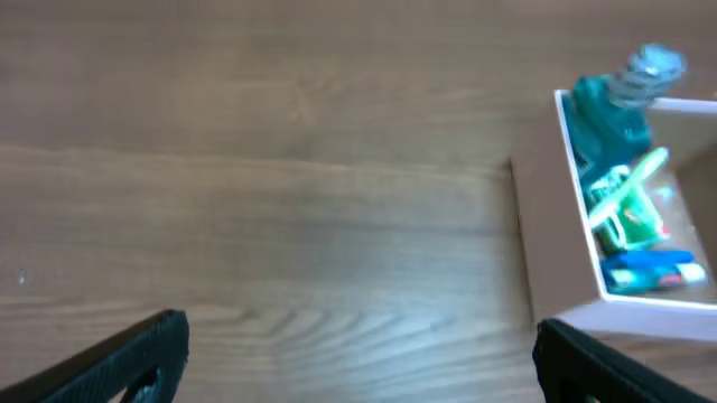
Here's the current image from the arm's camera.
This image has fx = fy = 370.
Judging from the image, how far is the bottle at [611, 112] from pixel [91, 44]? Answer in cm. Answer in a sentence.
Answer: The distance separating the bottle at [611, 112] and pixel [91, 44] is roughly 59.7 cm.
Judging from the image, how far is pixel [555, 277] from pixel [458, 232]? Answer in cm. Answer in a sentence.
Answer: The distance separating pixel [555, 277] and pixel [458, 232] is roughly 9.8 cm.
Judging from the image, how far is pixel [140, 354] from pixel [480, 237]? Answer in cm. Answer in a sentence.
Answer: The distance separating pixel [140, 354] and pixel [480, 237] is roughly 33.0 cm.
